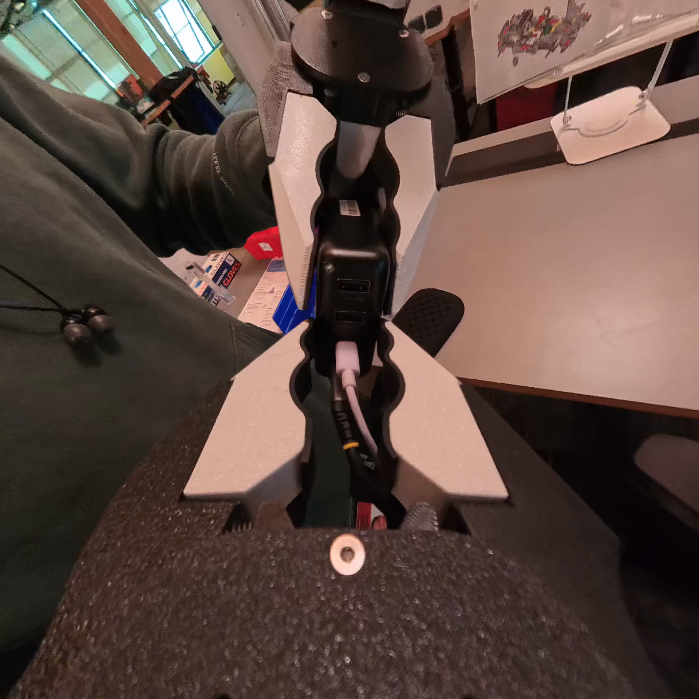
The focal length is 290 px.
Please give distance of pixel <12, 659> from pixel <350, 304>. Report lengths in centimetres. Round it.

28 cm

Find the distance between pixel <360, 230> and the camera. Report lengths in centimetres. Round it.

12 cm

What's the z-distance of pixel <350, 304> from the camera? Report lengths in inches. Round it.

5 in

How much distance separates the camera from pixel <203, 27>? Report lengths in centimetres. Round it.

429 cm

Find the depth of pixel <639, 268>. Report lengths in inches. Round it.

19 in

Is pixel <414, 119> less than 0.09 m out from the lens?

no

